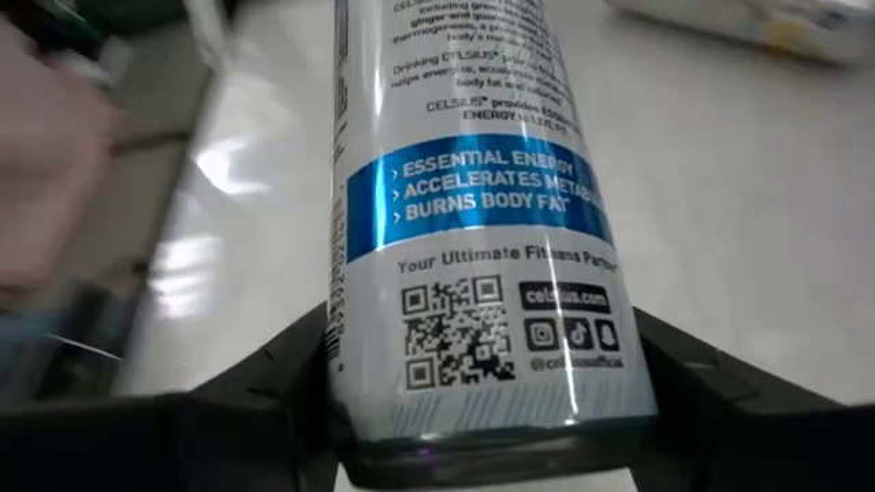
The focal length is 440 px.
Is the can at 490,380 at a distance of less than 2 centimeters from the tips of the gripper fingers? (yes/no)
No.
